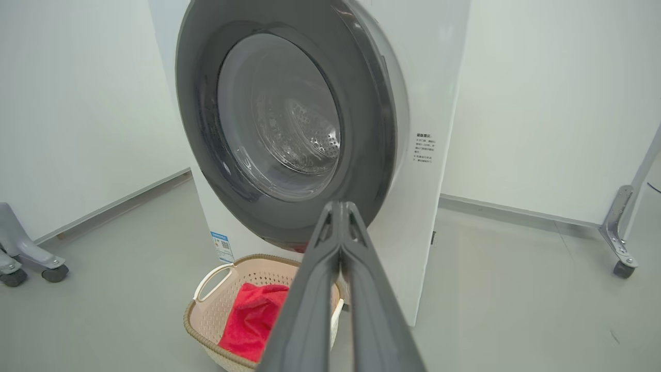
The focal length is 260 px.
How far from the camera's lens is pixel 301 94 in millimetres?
441

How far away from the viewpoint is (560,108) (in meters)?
0.679

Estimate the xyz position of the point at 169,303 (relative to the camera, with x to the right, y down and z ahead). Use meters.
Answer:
(-0.403, 0.299, 0.625)

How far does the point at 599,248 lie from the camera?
0.767m

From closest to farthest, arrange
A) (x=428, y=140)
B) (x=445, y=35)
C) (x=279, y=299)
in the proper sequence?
(x=445, y=35) < (x=428, y=140) < (x=279, y=299)

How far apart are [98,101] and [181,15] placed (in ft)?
2.276

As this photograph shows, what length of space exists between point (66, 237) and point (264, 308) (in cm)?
91.7

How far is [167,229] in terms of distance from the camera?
90.0cm

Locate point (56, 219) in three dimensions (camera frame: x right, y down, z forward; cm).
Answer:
(-89.7, 11.6, 78.9)

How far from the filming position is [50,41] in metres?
0.697

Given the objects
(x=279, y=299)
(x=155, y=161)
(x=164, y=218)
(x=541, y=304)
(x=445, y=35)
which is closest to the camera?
(x=445, y=35)

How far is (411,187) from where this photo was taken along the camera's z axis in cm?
39.4

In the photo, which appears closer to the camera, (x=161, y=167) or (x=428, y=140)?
(x=428, y=140)

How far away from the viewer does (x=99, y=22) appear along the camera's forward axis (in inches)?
31.85

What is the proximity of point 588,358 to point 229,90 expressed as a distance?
894 millimetres

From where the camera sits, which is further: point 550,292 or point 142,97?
point 142,97

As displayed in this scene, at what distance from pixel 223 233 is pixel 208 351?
11.22 inches

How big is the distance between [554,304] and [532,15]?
72.7 cm

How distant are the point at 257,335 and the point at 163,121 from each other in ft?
3.443

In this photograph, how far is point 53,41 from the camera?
705 mm

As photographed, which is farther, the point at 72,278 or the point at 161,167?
the point at 161,167

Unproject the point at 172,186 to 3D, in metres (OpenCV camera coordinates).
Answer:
(-0.754, 0.009, 1.210)

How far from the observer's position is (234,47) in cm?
42.5
